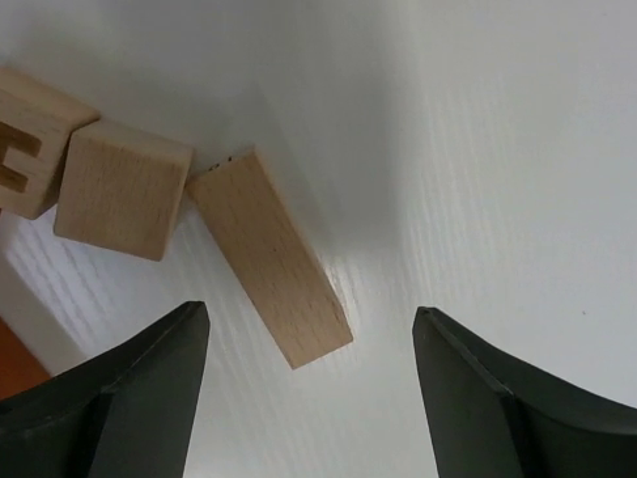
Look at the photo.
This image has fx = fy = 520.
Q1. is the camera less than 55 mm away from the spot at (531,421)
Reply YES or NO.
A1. NO.

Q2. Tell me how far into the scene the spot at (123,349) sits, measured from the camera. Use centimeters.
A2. It's 10.8 cm away.

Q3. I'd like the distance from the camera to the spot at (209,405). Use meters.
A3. It's about 0.194 m away.

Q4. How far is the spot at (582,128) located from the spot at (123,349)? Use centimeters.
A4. About 16.4 cm, straight-line.

